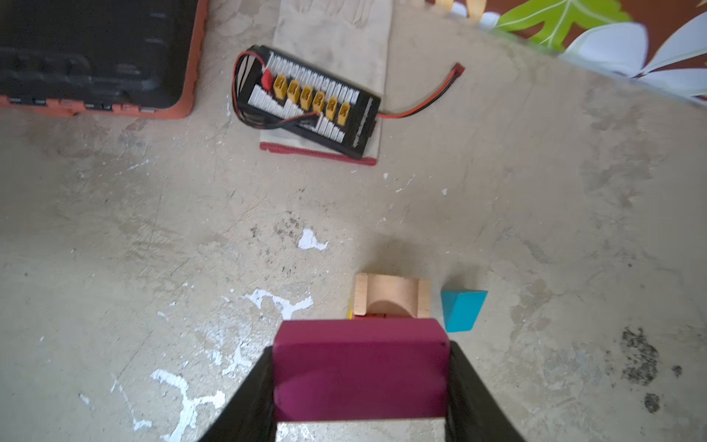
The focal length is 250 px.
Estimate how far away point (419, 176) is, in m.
0.291
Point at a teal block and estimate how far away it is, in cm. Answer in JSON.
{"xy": [462, 302], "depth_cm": 23.8}
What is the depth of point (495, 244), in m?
0.285
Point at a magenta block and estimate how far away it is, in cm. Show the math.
Location: (369, 369)
Opposite edges: (274, 371), (448, 367)
Apparent size = √((448 - 274)² + (371 - 367)²) = 174 px
Actual size ≈ 5.7 cm
Distance from the camera = focal length × actual size / apparent size = 250 × 5.7 / 174 = 8.2 cm
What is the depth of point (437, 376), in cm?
8.3
